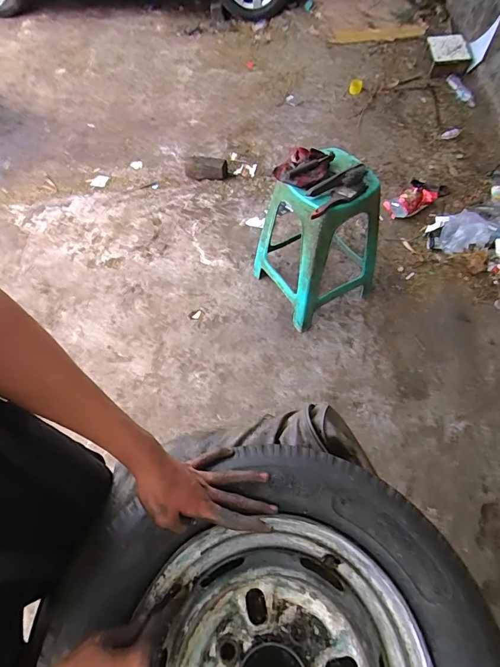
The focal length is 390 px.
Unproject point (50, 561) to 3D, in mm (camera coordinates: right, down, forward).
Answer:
(-206, 235, 405)

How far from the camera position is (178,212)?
70.40 inches

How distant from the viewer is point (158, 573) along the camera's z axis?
452 mm

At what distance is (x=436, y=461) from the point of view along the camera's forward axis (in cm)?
115.9

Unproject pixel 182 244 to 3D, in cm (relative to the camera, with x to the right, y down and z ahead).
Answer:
(-27.7, -36.7, 161.8)

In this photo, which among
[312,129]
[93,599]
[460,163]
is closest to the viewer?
[93,599]

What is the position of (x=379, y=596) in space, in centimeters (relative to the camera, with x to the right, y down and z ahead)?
(14.9, 30.2, 45.2)

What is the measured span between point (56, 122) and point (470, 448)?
2.667 metres

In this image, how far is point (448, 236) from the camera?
1.456m

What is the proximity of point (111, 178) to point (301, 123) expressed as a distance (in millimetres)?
1025

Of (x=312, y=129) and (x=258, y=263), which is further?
(x=312, y=129)

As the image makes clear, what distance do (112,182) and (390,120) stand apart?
146.3 cm

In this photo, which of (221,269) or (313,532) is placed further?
(221,269)

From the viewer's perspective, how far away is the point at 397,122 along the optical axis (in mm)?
1971

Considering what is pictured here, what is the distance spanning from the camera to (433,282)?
1.449 metres

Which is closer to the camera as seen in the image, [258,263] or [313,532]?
[313,532]

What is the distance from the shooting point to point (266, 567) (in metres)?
0.456

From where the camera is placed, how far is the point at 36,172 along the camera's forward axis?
205.9 cm

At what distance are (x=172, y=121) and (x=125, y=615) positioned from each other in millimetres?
2527

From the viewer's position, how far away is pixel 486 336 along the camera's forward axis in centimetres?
134.7

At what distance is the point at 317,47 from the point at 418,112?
2.661 feet

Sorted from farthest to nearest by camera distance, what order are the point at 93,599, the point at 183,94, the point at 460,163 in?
the point at 183,94
the point at 460,163
the point at 93,599

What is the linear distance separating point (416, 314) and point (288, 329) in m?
0.450
